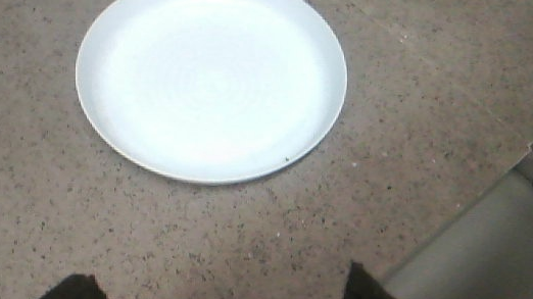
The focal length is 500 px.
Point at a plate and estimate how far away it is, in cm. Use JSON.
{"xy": [212, 77], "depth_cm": 36.1}
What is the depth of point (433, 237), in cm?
32.1
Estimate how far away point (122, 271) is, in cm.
29.6
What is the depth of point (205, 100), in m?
0.351
